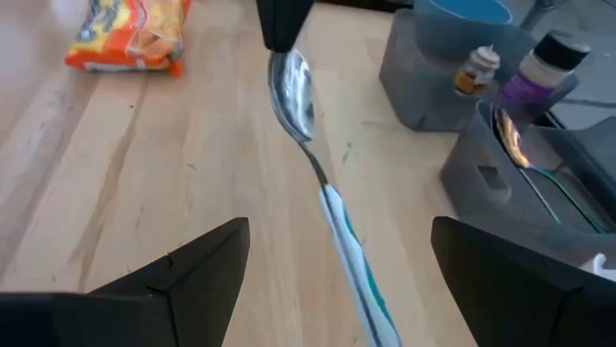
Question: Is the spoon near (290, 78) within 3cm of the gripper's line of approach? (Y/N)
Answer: N.

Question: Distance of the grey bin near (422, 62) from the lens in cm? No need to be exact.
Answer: 32

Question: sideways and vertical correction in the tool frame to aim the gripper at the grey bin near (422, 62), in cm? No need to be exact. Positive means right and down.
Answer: 10, -5

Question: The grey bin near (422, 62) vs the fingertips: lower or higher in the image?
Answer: Higher.

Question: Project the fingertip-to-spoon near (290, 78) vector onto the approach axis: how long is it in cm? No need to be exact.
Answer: 5

